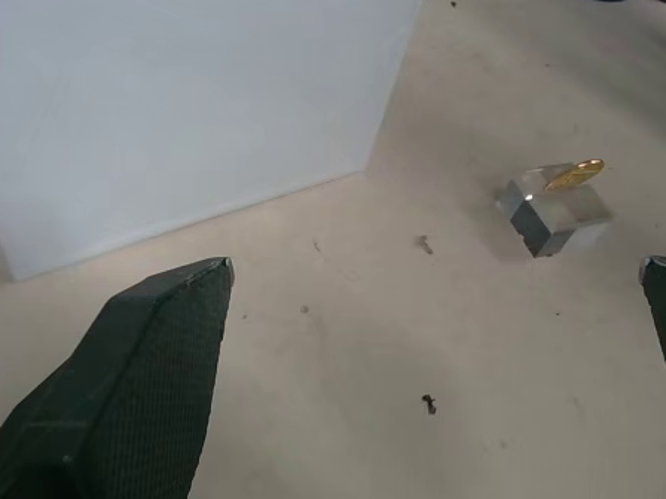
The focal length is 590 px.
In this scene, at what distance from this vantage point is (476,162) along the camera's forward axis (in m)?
0.24

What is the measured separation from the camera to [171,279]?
0.09m

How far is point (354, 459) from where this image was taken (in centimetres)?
15.5

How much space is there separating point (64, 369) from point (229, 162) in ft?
0.40

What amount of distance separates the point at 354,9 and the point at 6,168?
9.6 centimetres

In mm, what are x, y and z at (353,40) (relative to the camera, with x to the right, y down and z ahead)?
(6, -61, 171)

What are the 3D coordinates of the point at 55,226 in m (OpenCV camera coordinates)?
(-0.073, -0.006, 0.163)

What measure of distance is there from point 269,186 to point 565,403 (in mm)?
119

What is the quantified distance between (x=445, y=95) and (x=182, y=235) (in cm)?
14.2

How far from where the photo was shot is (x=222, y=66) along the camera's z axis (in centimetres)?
15.1

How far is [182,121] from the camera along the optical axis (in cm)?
15.8

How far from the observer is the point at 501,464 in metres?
0.16

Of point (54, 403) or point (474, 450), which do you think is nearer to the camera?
point (54, 403)

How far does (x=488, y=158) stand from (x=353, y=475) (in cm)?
15.0

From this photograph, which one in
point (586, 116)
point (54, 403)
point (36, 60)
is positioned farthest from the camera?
point (586, 116)

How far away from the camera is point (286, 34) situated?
0.15 metres

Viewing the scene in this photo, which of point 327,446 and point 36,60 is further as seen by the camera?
point 327,446

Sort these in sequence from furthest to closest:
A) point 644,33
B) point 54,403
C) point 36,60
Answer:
point 644,33 > point 36,60 > point 54,403

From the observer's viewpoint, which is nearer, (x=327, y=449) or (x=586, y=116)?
(x=327, y=449)

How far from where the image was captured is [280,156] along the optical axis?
0.19m

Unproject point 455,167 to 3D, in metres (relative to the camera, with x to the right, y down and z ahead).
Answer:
(0.050, -0.034, 0.240)

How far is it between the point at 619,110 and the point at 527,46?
0.201 feet

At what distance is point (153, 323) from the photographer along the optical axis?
0.07m
